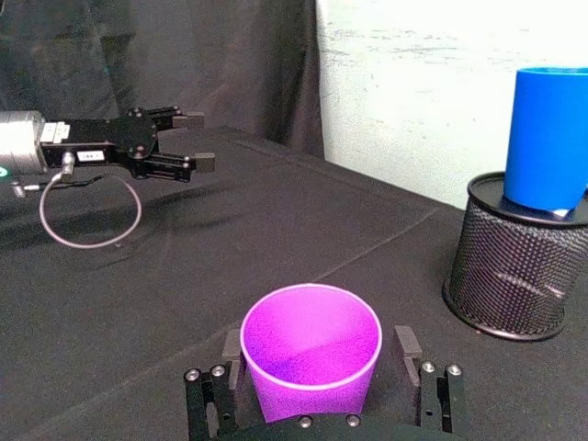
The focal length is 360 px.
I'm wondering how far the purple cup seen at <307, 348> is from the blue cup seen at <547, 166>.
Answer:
18.0 centimeters
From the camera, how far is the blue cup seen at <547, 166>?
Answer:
21.7 centimeters
